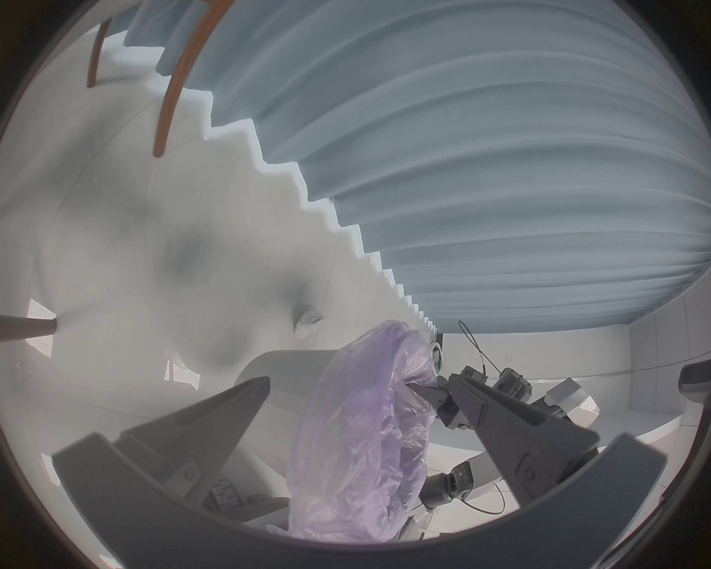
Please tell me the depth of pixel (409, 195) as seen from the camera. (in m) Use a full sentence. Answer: As far as I can tell, pixel (409, 195) is 0.560m from the camera.
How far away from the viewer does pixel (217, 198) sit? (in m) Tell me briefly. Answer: From the viewpoint of this photo, pixel (217, 198) is 0.392m away.
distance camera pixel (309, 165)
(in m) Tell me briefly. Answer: The photo places pixel (309, 165) at a depth of 0.539m.
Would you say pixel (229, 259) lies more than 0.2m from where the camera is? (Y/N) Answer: Y
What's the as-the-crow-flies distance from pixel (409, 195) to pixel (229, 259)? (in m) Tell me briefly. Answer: Taking depth into account, pixel (409, 195) and pixel (229, 259) are 0.548m apart.
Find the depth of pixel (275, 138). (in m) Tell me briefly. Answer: The depth at pixel (275, 138) is 0.409m.
